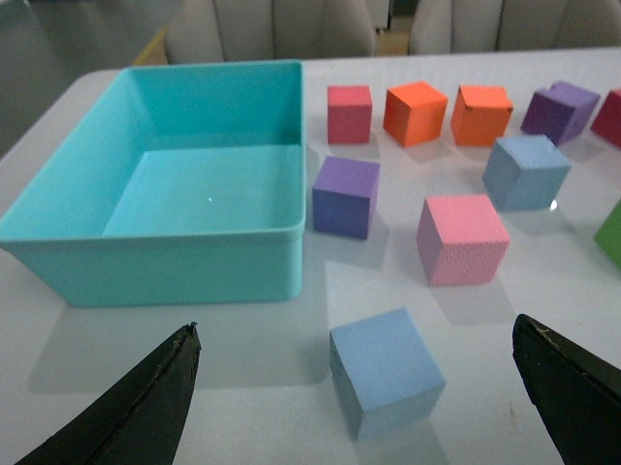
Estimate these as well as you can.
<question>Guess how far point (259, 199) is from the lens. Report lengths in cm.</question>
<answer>46.1 cm</answer>
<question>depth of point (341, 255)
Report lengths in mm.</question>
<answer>397 mm</answer>
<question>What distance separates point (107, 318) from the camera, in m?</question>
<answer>0.349 m</answer>
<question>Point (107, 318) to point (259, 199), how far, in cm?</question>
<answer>20.5 cm</answer>
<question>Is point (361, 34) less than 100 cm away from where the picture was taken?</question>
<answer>Yes</answer>
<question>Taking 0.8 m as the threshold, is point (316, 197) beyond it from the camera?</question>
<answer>No</answer>
